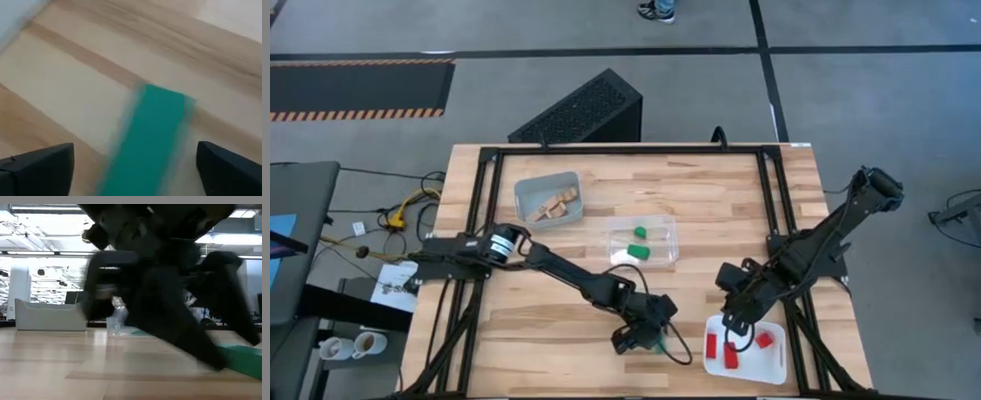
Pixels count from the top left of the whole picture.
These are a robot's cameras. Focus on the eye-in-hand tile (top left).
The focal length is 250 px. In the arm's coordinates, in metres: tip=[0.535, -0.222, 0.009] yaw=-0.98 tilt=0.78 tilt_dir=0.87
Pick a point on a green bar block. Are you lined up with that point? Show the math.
Green bar block: pixel (137, 165)
Going straight down, the gripper lands at: (135, 155)
Offset right in the picture ≈ 0.000 m
Offset up in the picture ≈ -0.005 m
Picture right, in the arm's axes = (cos(yaw), sin(yaw)) = (cos(-0.98), sin(-0.98)) = (0.557, -0.830)
Picture up, in the arm's axes = (-sin(yaw), cos(yaw)) = (0.830, 0.557)
Move = offset right × picture right + offset up × picture up = 0.000 × (0.557, -0.830) + (-0.005) × (0.830, 0.557) = (-0.004, -0.003) m
Target = tip + move = (0.535, -0.222) + (-0.004, -0.003) = (0.531, -0.225) m
Length of the move = √((-0.004)² + (-0.003)²) = 0.005 m
Lined up (within 0.02 m)? 0.005 < 0.02, so yes
